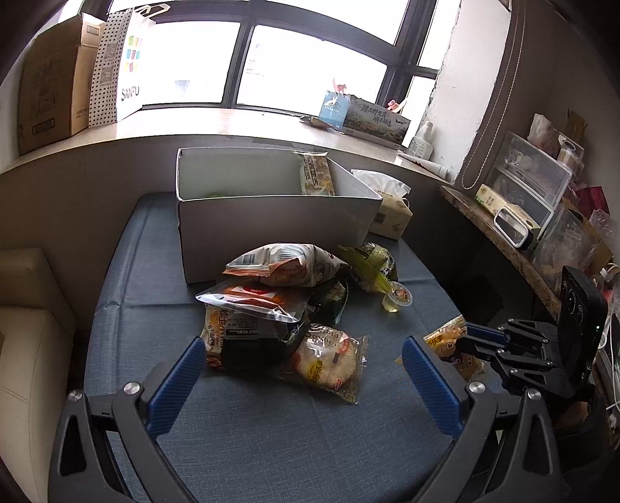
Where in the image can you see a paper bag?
(119, 65)

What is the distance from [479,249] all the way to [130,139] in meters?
1.544

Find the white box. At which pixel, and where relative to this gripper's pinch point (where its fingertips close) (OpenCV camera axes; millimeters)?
(271, 220), offset (-41, -91, 148)

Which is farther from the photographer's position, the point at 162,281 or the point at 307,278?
the point at 162,281

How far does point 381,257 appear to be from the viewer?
337 mm

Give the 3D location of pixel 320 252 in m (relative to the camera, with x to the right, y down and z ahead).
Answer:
(0.015, -0.016, 0.254)

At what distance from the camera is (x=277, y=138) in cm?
45.6

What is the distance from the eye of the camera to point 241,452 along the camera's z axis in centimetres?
15.9

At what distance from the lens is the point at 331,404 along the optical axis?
0.217 meters

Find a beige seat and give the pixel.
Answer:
(27, 348)

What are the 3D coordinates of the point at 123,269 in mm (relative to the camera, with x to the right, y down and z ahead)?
(-257, 2, 264)

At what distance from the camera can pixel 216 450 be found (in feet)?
0.505

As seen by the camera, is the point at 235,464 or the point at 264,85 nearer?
the point at 235,464

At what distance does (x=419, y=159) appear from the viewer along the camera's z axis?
2.419ft

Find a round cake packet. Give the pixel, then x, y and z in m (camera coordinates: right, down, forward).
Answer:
[329, 360], at (0.025, 0.096, 0.236)

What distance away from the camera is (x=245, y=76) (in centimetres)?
71.7

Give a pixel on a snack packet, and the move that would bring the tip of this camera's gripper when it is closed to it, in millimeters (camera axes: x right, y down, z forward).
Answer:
[316, 178], offset (20, -198, 282)

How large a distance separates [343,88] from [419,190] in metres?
0.556

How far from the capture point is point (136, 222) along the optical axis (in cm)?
34.3

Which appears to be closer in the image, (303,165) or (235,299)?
(235,299)

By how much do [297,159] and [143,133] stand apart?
0.340 m

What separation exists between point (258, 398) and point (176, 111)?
869 mm
